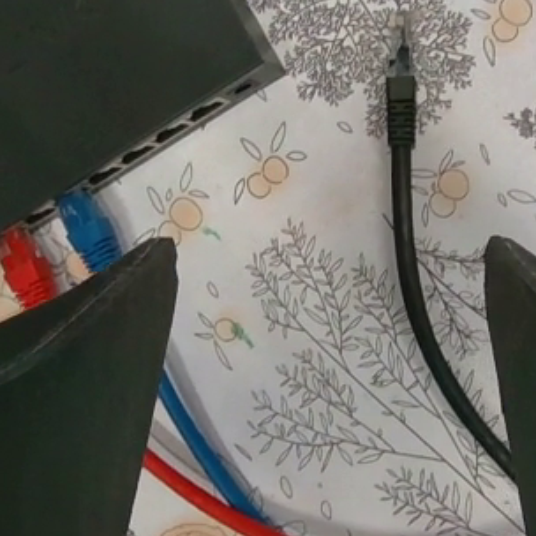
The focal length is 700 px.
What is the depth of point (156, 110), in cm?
22.4
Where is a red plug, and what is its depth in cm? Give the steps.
Position in the image: (27, 268)
Opposite edges: (5, 280), (42, 256)
Size in the image = √((42 − 5)² + (280 − 256)²) = 44 px
True size ≈ 1.5 cm
Distance = focal length × true size / size in the image = 700 × 1.5 / 44 = 23.9 cm
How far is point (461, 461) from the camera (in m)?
0.223
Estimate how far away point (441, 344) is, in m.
0.226
